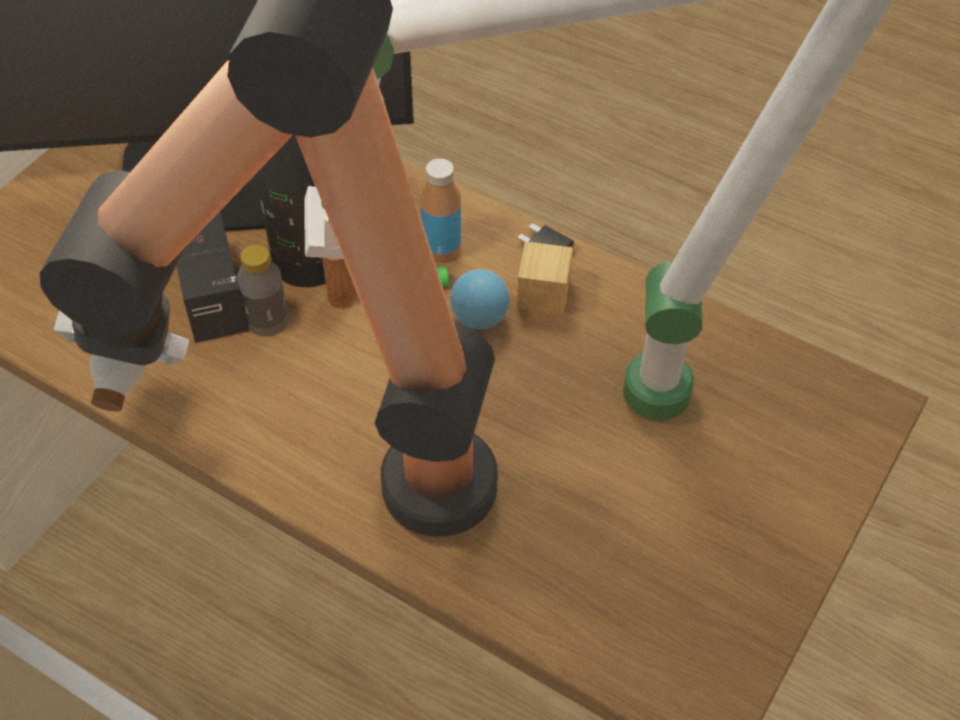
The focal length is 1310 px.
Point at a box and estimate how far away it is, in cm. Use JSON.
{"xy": [211, 285], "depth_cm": 142.4}
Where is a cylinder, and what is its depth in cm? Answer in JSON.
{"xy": [338, 283], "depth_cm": 146.8}
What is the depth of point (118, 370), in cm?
125.6
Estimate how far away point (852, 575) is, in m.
2.143
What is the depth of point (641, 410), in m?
1.401
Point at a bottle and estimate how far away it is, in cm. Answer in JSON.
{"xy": [262, 292], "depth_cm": 141.9}
